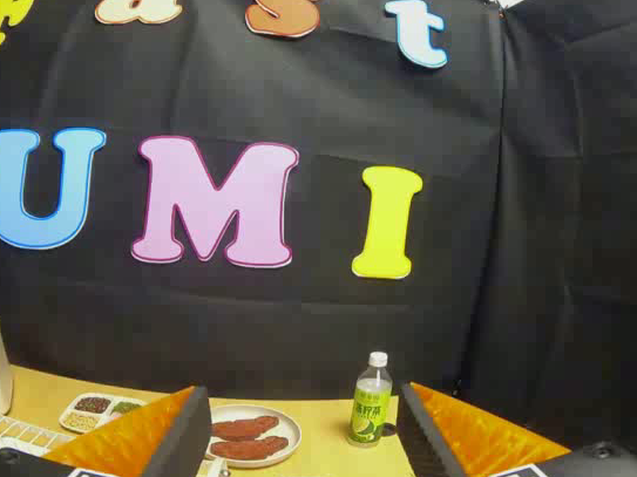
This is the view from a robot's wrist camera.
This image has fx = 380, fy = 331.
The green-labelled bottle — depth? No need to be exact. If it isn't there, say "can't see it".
55cm
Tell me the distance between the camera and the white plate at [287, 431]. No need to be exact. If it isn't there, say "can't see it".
60cm
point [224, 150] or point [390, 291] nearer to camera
point [224, 150]
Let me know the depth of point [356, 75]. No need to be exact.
84cm
